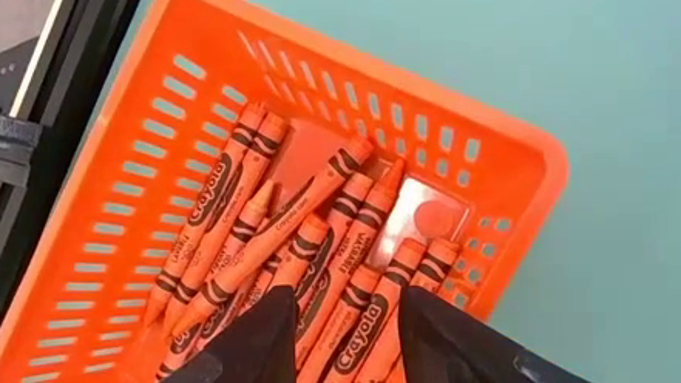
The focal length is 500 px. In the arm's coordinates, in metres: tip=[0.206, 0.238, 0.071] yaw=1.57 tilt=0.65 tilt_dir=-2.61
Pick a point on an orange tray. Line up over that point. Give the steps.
Orange tray: pixel (158, 235)
Spot straight below the gripper: (388, 315)
Offset right in the picture ≈ -0.074 m
Offset up in the picture ≈ 0.026 m
Picture right, in the arm's axes = (cos(yaw), sin(yaw)) = (cos(1.57), sin(1.57)) = (0.001, 1.000)
Picture up, in the arm's axes = (-sin(yaw), cos(yaw)) = (-1.000, 0.001)
Move = offset right * picture right + offset up * picture up = -0.074 * (0.001, 1.000) + 0.026 * (-1.000, 0.001) = (-0.026, -0.074) m
Goal = tip + move = (0.206, 0.238) + (-0.026, -0.074) = (0.180, 0.164) m
Length of the move = sqrt((-0.026)^2 + (-0.074)^2) = 0.078 m
Already lined up (within 0.02 m)? 0.078 >= 0.02, so no
